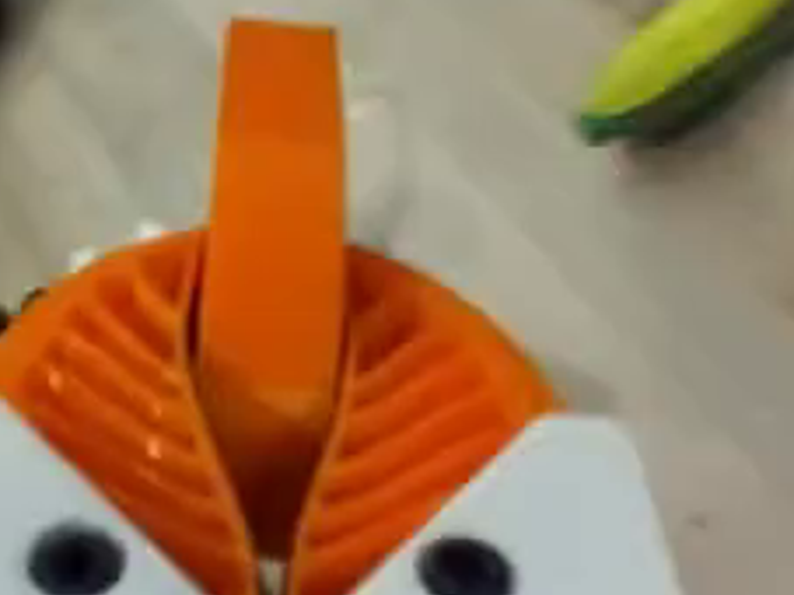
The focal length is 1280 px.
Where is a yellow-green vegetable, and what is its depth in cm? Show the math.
Location: (697, 43)
Opposite edges: (662, 11), (729, 101)
Apparent size = √((729 - 662)² + (101 - 11)²) = 112 px
Physical size ≈ 4.1 cm
Distance from the camera = focal length · physical size / apparent size = 1280 · 4.1 / 112 = 46.9 cm
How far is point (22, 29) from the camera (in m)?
0.844
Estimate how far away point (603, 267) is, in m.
0.495
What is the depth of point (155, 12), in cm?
74.3
